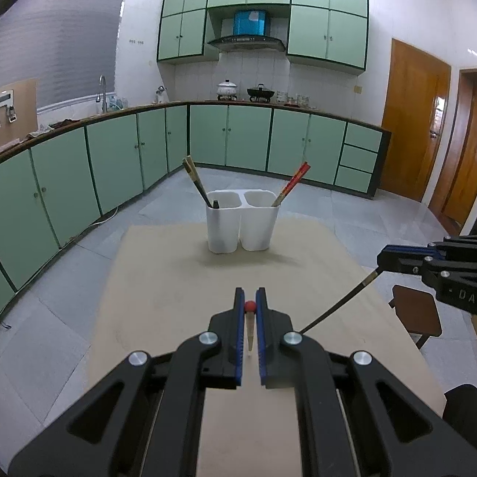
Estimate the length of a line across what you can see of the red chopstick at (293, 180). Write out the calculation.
Actual size ≈ 11.2 cm
Edges: (273, 206), (308, 164)
Size in the image = √((308 − 273)² + (206 − 164)²) = 55 px
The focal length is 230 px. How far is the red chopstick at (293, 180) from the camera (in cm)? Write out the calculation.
Distance from the camera = focal length × actual size / size in the image = 230 × 11.2 / 55 = 46.8 cm
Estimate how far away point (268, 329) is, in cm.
9.3
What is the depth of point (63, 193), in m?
1.04
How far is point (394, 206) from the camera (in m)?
2.18
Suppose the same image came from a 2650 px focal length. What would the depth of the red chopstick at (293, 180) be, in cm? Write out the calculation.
Distance from the camera = focal length × actual size / size in the image = 2650 × 11.2 / 55 = 539.6 cm
